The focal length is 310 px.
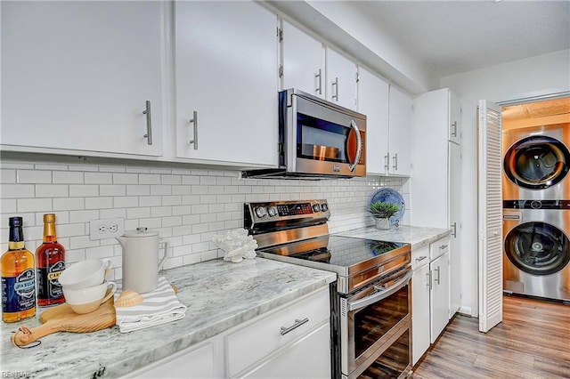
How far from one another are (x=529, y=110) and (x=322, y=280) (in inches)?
149

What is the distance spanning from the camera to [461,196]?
3.23 meters

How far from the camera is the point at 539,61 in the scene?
9.43 ft

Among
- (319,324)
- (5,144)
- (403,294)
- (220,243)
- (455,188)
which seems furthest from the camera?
(455,188)

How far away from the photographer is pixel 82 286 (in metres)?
0.90

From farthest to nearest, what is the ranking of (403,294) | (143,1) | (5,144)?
(403,294) > (143,1) > (5,144)

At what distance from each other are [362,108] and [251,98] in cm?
112

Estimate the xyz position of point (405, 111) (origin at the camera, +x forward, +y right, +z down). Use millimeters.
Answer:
(2910, 1135, -733)

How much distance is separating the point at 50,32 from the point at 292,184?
1.51 meters

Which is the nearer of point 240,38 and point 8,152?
point 8,152

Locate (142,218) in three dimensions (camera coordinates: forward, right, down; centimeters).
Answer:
(138, -64, 13)

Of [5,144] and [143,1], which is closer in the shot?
[5,144]

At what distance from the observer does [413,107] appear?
3076 millimetres

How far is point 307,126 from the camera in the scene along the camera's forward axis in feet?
5.46

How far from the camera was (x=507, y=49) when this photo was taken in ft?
8.96

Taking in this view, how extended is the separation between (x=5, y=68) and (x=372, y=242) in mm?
1955

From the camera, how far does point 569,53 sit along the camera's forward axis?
2730 millimetres

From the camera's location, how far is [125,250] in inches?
42.7

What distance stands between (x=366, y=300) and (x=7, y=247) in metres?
1.42

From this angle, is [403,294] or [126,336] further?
[403,294]

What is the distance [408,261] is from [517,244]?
2.70 m

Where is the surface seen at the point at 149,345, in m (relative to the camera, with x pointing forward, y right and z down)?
(0.76, -0.33, 0.38)

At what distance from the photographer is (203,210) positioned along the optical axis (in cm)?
162
